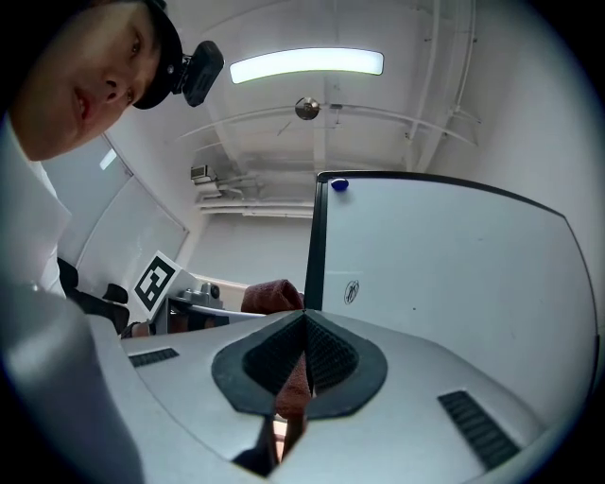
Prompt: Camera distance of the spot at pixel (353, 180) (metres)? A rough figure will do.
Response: 0.2

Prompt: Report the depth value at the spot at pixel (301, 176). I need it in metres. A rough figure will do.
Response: 2.2

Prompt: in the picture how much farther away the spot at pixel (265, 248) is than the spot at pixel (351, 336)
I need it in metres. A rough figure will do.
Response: 2.0

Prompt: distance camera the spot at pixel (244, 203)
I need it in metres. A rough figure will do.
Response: 1.9

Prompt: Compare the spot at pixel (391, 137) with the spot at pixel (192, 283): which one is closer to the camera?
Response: spot at pixel (192, 283)

